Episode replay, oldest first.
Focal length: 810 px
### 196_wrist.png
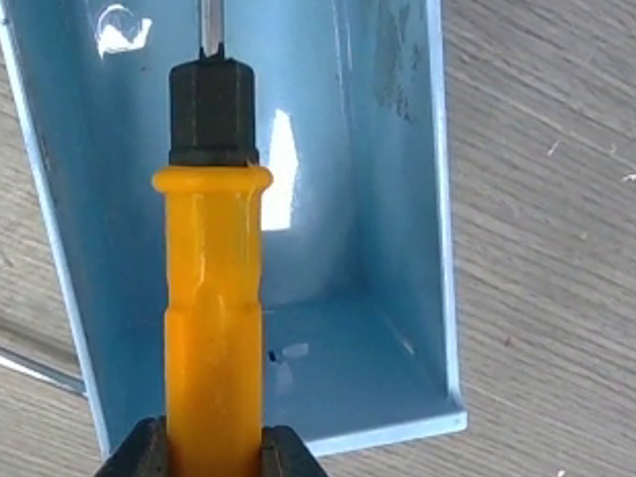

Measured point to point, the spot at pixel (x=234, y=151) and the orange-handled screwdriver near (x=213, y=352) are 31 millimeters apart.
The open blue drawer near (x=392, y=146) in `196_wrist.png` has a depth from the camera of 181 millimeters.
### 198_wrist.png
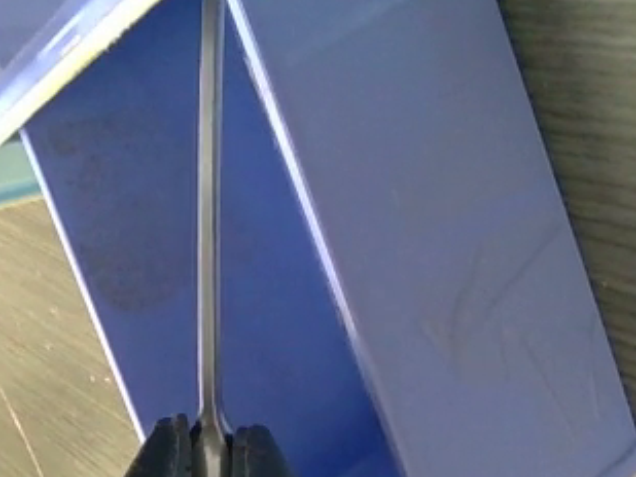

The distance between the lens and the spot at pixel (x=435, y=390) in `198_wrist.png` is 135 millimeters.
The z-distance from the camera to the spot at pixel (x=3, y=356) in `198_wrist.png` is 388 millimeters.
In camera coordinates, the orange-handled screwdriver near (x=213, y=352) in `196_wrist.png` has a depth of 122 millimeters.
